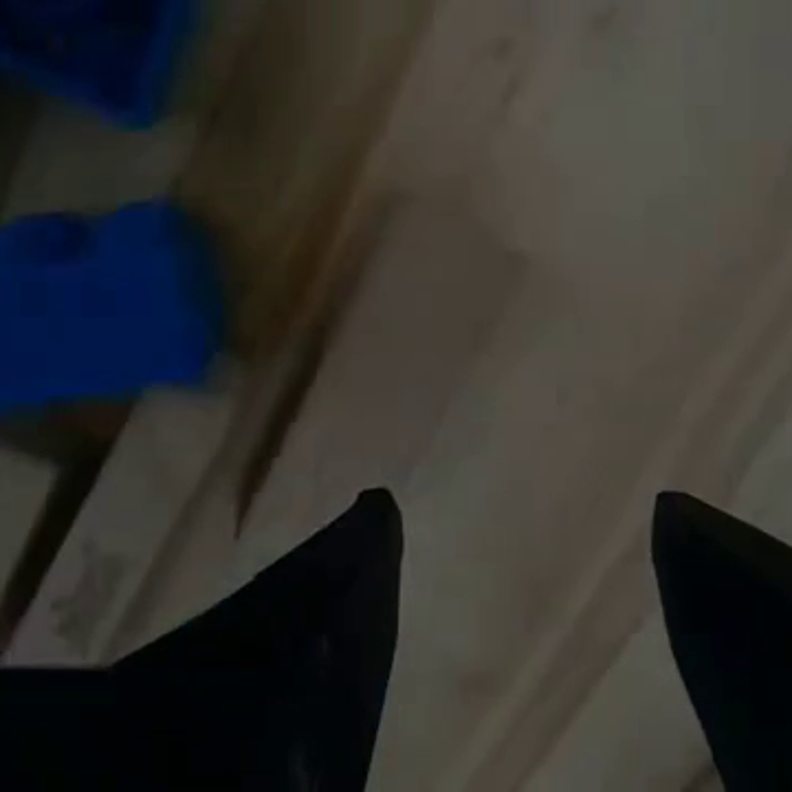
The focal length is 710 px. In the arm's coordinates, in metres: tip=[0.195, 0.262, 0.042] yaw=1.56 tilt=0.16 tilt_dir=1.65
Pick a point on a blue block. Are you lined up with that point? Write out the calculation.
Blue block: pixel (80, 309)
Where the gripper would land: (485, 421)
Error right in the picture ≈ -0.063 m
Error up in the picture ≈ 0.034 m
Picture right, in the arm's axes = (cos(yaw), sin(yaw)) = (cos(1.56), sin(1.56)) = (0.011, 1.000)
Picture up, in the arm's axes = (-sin(yaw), cos(yaw)) = (-1.000, 0.011)
Move = error right * picture right + error up * picture up = -0.063 * (0.011, 1.000) + 0.034 * (-1.000, 0.011) = (-0.035, -0.063) m
Goal = tip + move = (0.195, 0.262) + (-0.035, -0.063) = (0.160, 0.199) m
Distance to move = sqrt((-0.035)^2 + (-0.063)^2) = 0.072 m
Lined up (within 0.02 m)? 0.072 >= 0.02, so no
